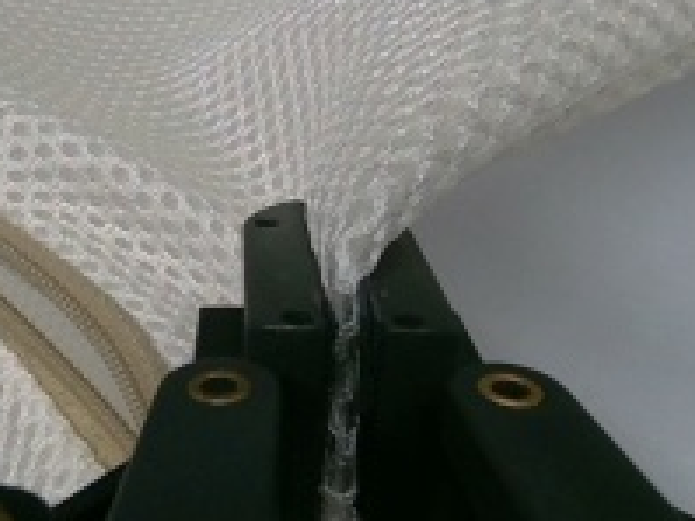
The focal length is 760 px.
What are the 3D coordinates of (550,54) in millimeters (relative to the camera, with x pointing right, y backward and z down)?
(28, -109, -29)

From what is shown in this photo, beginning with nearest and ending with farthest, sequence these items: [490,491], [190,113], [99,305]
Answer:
[490,491], [99,305], [190,113]

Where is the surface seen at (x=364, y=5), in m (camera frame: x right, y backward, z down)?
(0.003, -0.154, -0.052)

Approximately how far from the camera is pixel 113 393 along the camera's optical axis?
0.098 metres

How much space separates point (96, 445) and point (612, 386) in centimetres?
11.5

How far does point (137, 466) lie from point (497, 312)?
13.0 cm

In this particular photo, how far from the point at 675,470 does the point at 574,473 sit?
0.371 ft

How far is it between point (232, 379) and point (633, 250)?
136 mm

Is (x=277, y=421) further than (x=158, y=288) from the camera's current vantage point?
No

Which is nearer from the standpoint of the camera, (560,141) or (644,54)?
(644,54)

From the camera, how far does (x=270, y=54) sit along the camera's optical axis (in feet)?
0.529

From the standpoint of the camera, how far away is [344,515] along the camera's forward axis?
84mm

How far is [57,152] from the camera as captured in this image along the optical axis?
0.117 meters

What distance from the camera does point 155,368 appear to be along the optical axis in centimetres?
9.7

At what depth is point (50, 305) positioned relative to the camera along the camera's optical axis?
0.106 metres

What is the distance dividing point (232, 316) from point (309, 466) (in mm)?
20

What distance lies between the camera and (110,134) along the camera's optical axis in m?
0.128

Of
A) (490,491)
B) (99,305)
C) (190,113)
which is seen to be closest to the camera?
(490,491)

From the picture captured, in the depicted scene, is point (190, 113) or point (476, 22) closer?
point (476, 22)

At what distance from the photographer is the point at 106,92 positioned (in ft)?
0.512

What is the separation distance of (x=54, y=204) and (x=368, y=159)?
0.050m

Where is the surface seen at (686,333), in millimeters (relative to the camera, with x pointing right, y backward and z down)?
(72, -174, 16)

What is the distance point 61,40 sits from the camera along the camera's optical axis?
0.167 meters
